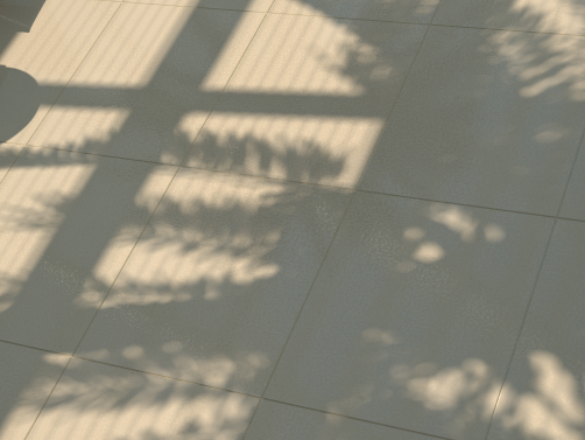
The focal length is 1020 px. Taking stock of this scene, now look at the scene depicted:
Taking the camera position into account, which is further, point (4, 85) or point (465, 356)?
point (4, 85)

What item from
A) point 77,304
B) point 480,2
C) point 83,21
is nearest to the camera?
point 77,304

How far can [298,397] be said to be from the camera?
3766 millimetres

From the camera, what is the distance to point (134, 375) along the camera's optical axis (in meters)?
3.93

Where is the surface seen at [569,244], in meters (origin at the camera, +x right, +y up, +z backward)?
(1.06, -0.11, -4.17)

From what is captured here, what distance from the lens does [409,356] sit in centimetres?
385

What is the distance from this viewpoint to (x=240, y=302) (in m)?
4.14

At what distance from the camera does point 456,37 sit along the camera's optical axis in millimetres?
5192

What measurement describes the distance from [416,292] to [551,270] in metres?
0.51

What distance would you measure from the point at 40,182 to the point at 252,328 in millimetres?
1418

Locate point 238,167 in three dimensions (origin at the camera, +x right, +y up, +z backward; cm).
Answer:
(-24, 23, -473)

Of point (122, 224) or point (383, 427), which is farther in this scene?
point (122, 224)

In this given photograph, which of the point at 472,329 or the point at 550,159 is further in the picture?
the point at 550,159

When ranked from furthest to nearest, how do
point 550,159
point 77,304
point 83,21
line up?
1. point 83,21
2. point 550,159
3. point 77,304

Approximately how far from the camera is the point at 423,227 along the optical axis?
14.2 ft

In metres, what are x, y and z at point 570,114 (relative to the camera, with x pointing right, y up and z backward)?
(1.16, 0.41, -4.71)

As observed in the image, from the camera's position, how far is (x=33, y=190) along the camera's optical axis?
4792 mm

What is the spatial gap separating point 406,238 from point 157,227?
106 centimetres

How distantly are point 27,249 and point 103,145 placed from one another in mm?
698

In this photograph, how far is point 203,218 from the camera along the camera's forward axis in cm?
452

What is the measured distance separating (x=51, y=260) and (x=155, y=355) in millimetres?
766

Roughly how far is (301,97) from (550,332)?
5.77 feet

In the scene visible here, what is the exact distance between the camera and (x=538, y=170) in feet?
14.7
